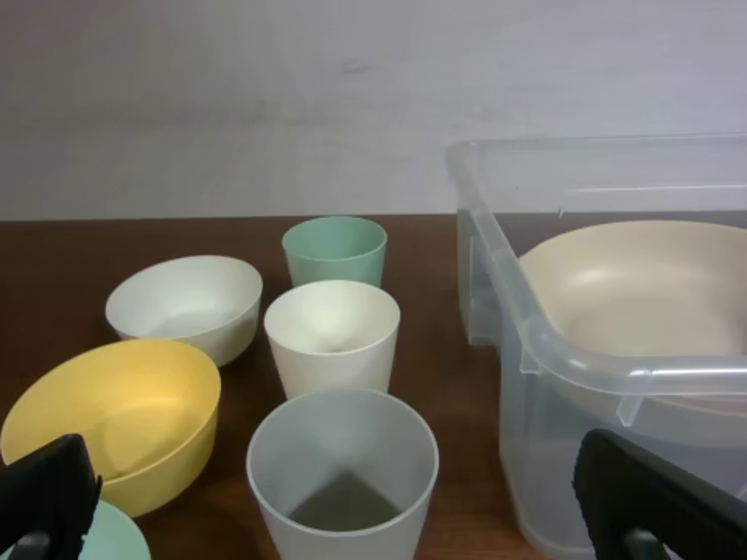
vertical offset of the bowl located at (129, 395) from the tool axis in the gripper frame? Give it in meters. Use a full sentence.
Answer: The TCP, moving up or down in the gripper's own frame to center on the bowl located at (129, 395), needs to go 0.149 m down.
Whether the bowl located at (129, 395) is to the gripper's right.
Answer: nope
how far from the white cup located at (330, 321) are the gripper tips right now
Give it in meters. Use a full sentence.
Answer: From the fingertips, the distance to the white cup located at (330, 321) comes to 0.236 m.
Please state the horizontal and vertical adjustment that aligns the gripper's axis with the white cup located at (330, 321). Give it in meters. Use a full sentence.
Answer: In the gripper frame, pointing the fingers straight at the white cup located at (330, 321) calls for a shift of 0.007 m to the left and 0.097 m down.
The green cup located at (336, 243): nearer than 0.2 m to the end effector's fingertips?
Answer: nope
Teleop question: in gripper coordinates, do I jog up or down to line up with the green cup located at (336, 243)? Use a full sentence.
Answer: In the end effector's frame, pointing straight at the green cup located at (336, 243) requires the gripper to move down.
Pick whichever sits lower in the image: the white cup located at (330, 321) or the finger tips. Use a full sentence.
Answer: The finger tips are lower in the image.
